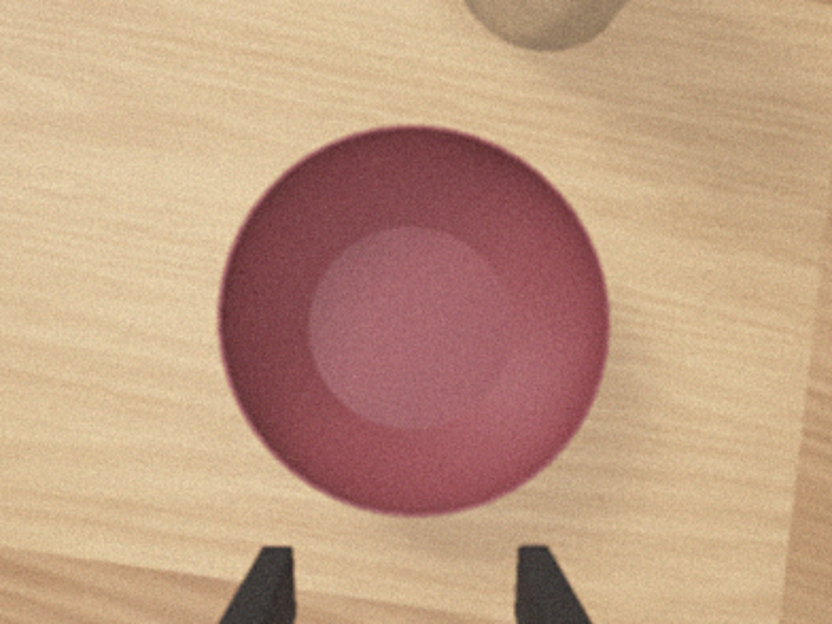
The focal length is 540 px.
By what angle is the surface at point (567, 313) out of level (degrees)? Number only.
47
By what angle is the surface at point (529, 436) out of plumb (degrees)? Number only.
40
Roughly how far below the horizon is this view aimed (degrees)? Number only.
80
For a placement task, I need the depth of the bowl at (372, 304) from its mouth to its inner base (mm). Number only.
25
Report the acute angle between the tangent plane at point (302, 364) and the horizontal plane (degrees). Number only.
34
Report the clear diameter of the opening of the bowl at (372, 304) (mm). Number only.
111
